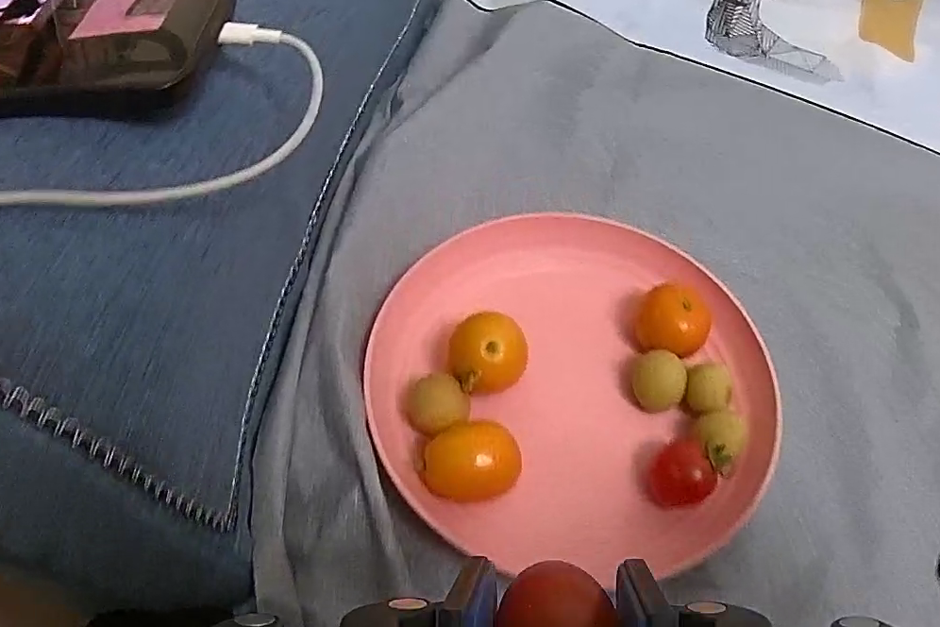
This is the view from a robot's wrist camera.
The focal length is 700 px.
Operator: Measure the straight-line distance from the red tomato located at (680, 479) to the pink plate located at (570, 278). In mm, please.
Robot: About 126 mm.
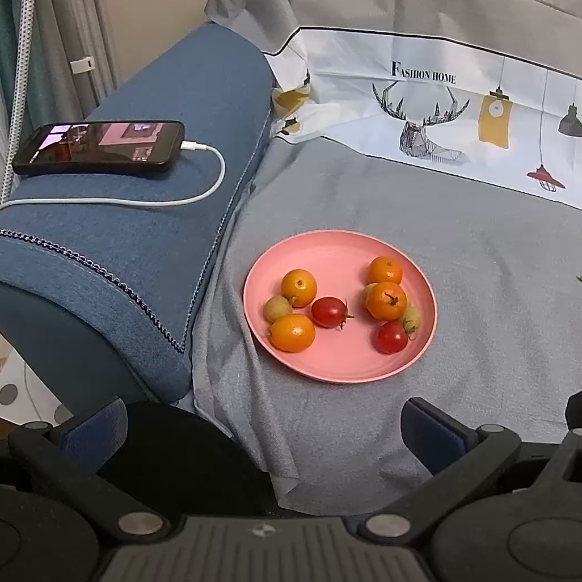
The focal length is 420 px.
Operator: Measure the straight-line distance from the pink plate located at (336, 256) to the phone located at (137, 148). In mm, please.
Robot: About 251 mm.
